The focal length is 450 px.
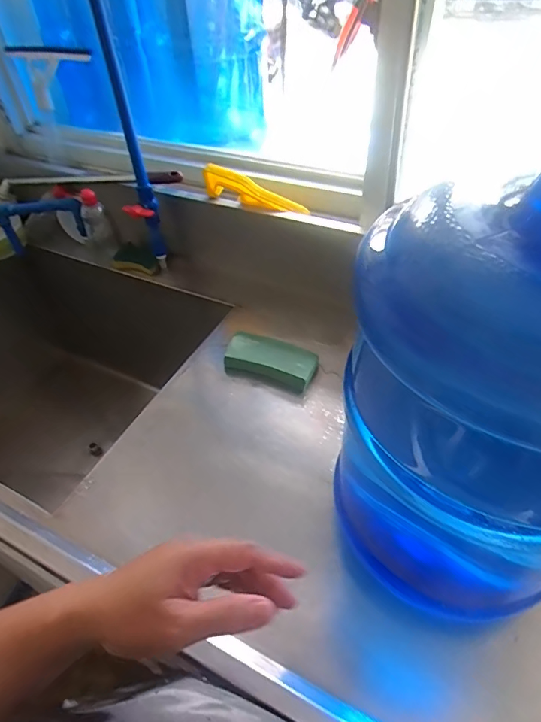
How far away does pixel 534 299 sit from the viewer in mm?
276

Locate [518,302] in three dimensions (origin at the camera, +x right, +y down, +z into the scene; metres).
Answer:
(0.152, -0.036, 0.280)

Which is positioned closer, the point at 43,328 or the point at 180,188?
the point at 180,188

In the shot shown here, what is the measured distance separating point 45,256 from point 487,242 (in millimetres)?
1035

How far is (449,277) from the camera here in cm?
28.7

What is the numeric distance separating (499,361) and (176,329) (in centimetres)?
130.8

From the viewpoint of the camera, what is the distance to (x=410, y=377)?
1.004ft

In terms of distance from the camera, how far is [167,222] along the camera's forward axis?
2.915 feet

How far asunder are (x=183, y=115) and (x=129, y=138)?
558mm

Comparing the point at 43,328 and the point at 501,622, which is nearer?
the point at 501,622

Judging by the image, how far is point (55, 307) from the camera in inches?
46.94

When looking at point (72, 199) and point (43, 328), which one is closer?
point (72, 199)

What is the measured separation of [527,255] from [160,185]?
0.70 meters

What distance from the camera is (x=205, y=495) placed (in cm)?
61.4

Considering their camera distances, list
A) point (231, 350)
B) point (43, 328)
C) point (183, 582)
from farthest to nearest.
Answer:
point (43, 328) > point (231, 350) > point (183, 582)

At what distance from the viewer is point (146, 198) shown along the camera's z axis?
0.86 meters

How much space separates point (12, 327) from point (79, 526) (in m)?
0.74

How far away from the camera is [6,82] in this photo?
99.8 cm

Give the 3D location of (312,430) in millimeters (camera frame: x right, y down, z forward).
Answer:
(61, 101, 660)

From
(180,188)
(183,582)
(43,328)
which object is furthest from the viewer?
(43,328)

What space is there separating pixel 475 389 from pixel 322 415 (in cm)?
39.0

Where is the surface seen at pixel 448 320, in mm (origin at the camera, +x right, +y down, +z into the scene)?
(115, -26, 294)

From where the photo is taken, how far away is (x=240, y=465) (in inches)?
25.05
